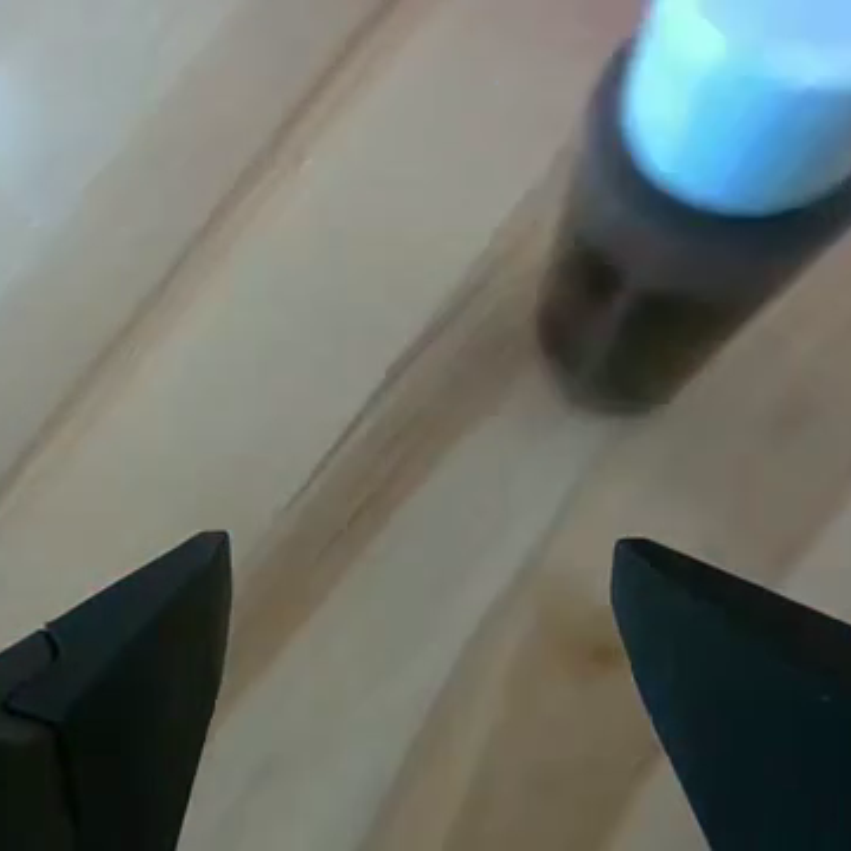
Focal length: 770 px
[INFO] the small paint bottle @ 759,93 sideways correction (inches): 1.0 to the right
